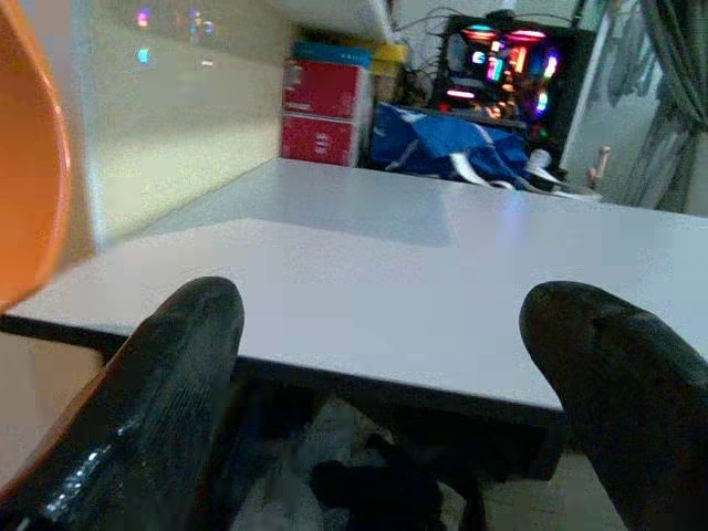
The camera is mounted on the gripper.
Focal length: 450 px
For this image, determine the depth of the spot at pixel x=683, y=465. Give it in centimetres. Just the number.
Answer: 6.1
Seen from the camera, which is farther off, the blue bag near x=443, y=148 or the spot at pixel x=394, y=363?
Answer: blue bag near x=443, y=148
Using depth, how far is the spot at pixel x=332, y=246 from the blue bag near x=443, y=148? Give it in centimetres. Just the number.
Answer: 60.3
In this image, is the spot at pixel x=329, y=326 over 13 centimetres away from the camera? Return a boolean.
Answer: True
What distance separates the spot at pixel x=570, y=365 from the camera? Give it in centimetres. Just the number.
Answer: 8.5
